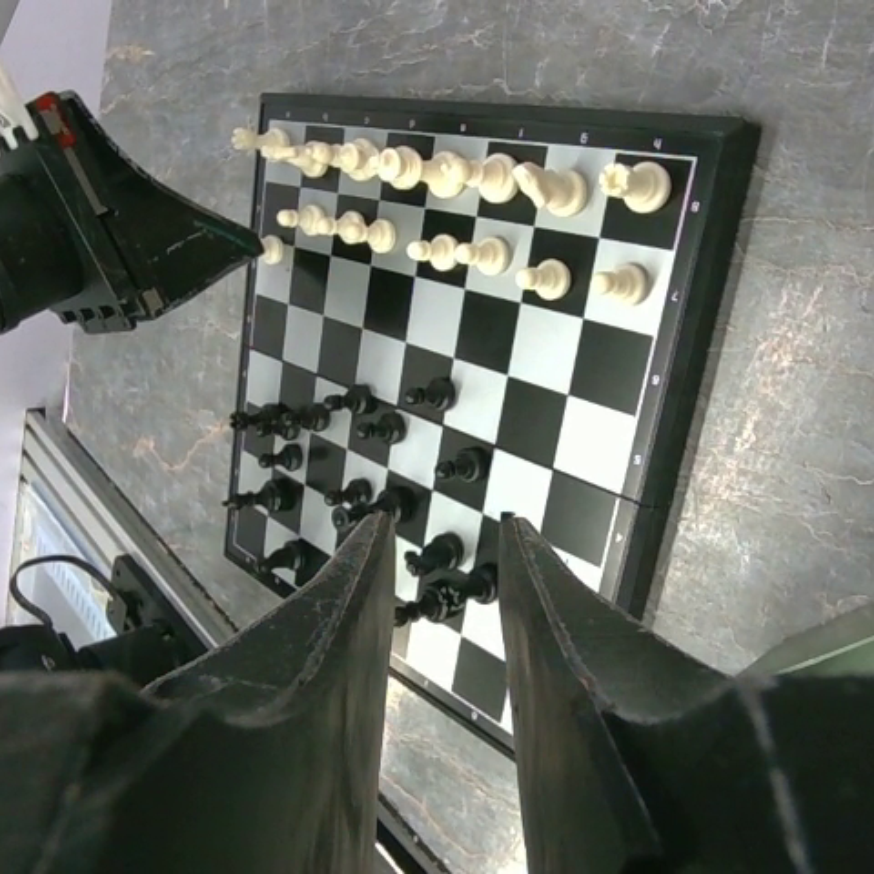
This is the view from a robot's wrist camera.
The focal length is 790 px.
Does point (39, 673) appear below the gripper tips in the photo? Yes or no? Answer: yes
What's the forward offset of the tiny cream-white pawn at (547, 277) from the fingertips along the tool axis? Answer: approximately 16.3 cm
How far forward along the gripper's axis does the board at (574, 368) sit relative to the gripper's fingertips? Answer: approximately 14.2 cm
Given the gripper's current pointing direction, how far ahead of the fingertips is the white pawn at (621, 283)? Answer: approximately 14.3 cm
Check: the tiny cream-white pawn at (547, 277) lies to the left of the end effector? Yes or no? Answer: no
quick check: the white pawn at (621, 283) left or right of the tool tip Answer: right
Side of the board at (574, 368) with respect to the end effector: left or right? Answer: right
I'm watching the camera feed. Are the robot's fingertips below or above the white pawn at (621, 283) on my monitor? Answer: below
